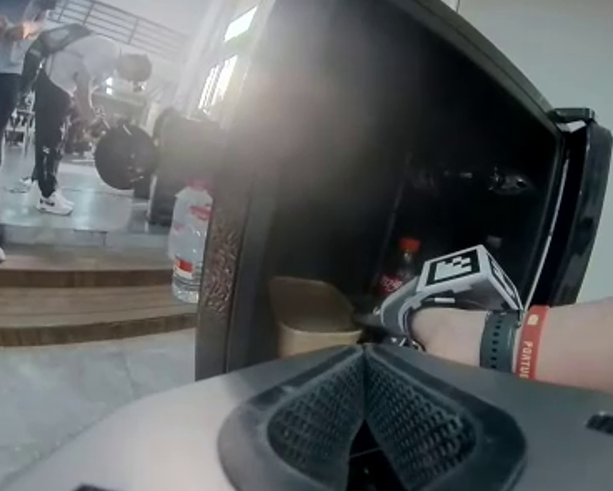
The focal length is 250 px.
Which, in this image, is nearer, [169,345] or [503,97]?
[503,97]

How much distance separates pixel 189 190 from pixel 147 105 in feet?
19.945

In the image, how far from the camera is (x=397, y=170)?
506mm

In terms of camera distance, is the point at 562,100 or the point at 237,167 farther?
the point at 562,100

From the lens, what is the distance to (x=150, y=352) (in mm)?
1277

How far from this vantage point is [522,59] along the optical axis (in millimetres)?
978

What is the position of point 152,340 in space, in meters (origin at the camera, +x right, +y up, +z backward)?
(-0.875, -0.532, -1.340)

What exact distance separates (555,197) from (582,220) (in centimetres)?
7.7

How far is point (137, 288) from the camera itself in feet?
5.257

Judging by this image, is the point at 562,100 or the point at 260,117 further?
the point at 562,100

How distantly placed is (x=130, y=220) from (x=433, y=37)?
289.5 centimetres

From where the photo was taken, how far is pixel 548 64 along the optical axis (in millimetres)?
860

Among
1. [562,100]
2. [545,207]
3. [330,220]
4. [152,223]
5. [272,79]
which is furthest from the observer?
[152,223]

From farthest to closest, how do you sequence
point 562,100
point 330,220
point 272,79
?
point 562,100 > point 330,220 > point 272,79

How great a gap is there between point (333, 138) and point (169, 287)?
1.669 m

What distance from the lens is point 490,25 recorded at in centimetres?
108.5

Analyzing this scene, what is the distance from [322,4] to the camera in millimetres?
137

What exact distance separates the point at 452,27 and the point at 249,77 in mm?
193

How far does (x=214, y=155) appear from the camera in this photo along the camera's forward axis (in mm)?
2358

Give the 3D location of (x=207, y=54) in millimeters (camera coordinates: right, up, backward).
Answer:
(-2718, 4673, -5335)

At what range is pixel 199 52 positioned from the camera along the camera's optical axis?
5.596 m

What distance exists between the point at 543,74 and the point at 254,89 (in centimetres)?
188.5

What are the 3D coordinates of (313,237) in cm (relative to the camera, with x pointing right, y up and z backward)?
(1.5, 1.8, -54.1)
